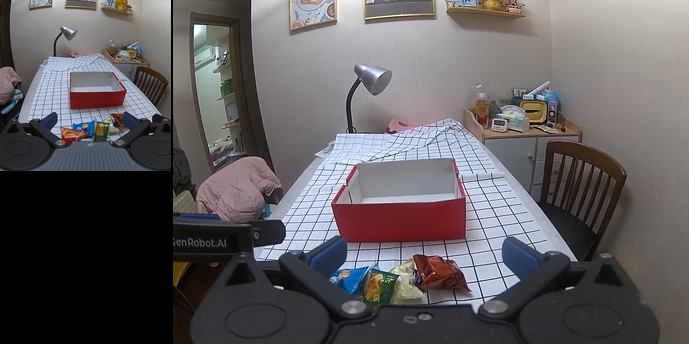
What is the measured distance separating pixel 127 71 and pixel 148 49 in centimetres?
49.7

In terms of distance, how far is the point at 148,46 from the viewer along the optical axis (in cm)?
117.6

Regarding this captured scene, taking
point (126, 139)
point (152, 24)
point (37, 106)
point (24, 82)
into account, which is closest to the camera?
point (126, 139)

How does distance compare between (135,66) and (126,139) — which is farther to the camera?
(135,66)

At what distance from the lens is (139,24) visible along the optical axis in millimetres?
1190

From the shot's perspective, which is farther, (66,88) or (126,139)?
(66,88)

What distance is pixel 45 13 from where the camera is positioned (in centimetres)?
92.7

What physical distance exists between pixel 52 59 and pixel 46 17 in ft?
1.831

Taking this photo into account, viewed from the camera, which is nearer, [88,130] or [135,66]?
[88,130]

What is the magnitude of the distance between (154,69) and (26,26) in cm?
176.1

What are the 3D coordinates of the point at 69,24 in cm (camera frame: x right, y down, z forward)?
(-19.8, -74.7, 107.5)

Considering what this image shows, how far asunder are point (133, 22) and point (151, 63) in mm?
673

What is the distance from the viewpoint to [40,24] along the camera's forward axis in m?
0.986

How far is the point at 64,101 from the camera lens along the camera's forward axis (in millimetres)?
545

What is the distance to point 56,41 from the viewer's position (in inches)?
39.68

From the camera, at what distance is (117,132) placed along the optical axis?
38.2 centimetres

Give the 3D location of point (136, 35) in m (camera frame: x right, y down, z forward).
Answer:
(0.775, -0.782, 1.284)

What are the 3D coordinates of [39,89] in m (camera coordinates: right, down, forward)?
(-0.313, 0.023, 0.634)

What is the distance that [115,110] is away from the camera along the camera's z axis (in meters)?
0.503

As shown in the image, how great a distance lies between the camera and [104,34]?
1.225 m

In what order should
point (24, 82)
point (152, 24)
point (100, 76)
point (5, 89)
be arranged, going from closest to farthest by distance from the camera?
point (100, 76) < point (5, 89) < point (152, 24) < point (24, 82)

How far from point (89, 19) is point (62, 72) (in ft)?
2.616

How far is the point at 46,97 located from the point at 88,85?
0.927ft
